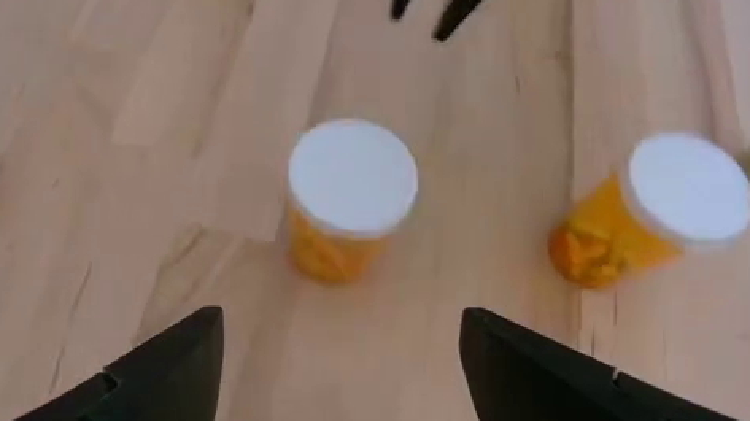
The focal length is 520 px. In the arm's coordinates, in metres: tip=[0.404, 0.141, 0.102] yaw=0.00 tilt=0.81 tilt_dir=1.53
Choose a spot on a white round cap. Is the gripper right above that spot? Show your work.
White round cap: pixel (690, 188)
Where the gripper would land: (314, 405)
Gap right in the image ≈ 0.133 m
Gap up in the image ≈ 0.068 m
Image right, in the arm's axes = (cos(yaw), sin(yaw)) = (cos(0.00), sin(0.00)) = (1.000, 0.000)
Image up, in the arm's axes = (-sin(yaw), cos(yaw)) = (0.000, 1.000)
Move = gap right × image right + gap up × image up = 0.133 × (1.000, 0.000) + 0.068 × (0.000, 1.000) = (0.133, 0.068) m
Goal = tip + move = (0.404, 0.141) + (0.133, 0.068) = (0.537, 0.209) m
Distance to move = √(0.133² + 0.068²) = 0.149 m
Lined up (within 0.02 m)? 0.149 ≥ 0.02, so no
